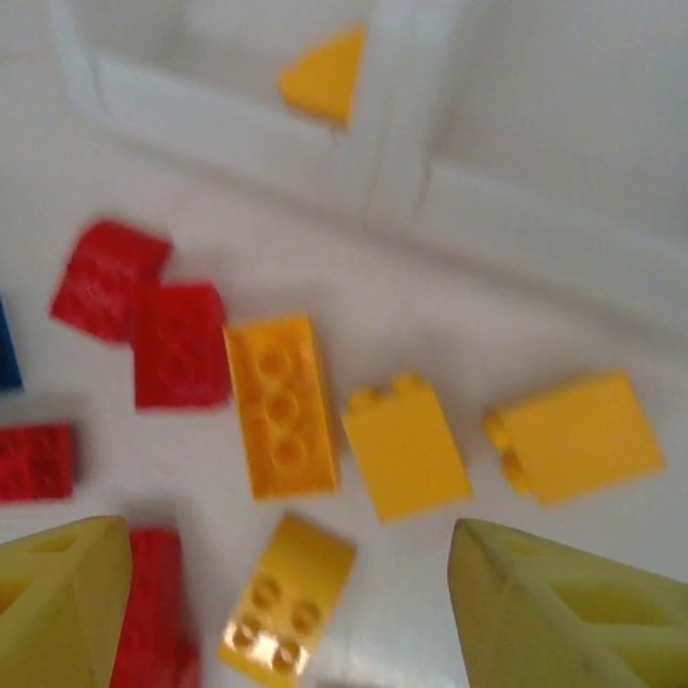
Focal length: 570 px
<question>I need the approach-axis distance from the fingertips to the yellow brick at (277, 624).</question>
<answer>6.5 centimetres</answer>
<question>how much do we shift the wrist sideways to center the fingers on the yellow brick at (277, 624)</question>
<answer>left: 0.4 centimetres</answer>
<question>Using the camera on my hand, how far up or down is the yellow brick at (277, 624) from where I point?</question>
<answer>down: 10.7 centimetres</answer>
